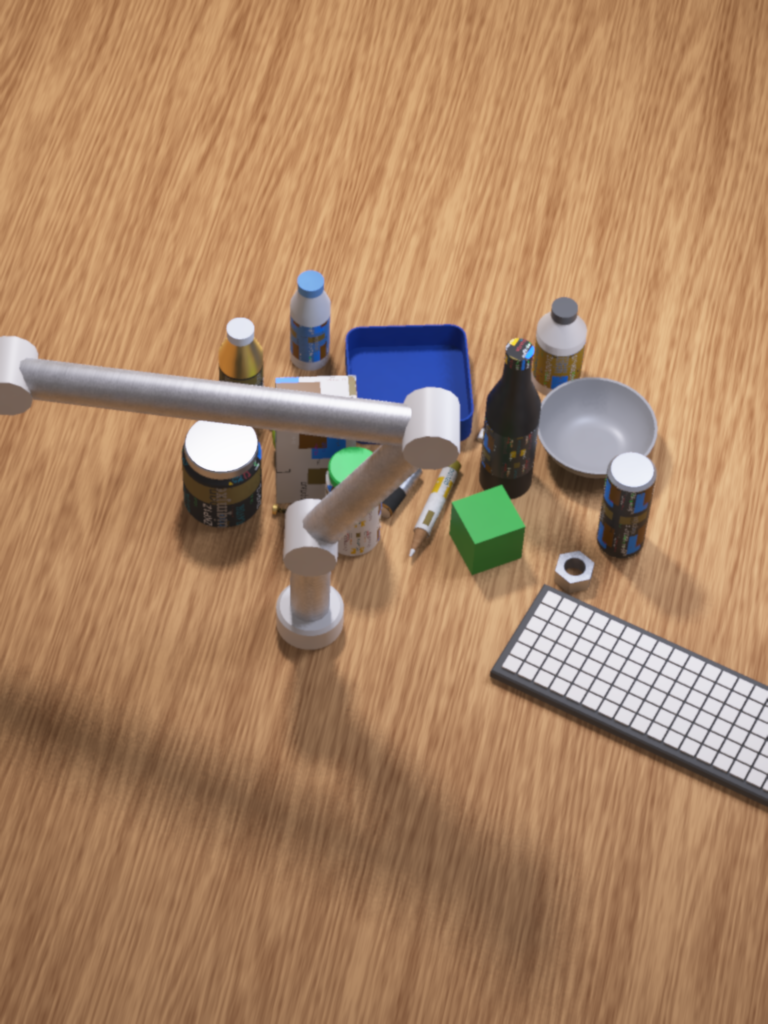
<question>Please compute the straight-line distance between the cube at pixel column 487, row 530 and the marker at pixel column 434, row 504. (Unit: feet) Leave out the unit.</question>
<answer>0.3</answer>
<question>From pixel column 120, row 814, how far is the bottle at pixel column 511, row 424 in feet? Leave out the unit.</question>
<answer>1.9</answer>
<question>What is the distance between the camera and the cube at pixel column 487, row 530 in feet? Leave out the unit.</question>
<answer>10.0</answer>
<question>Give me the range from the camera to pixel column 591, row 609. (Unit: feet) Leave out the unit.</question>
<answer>10.0</answer>
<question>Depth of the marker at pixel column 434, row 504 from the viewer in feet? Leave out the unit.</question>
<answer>10.2</answer>
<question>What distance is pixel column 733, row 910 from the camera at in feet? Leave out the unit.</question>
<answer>9.3</answer>
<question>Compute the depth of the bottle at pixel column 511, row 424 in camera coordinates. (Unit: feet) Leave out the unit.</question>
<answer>9.9</answer>
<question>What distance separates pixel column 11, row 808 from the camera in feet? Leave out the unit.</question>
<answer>9.5</answer>
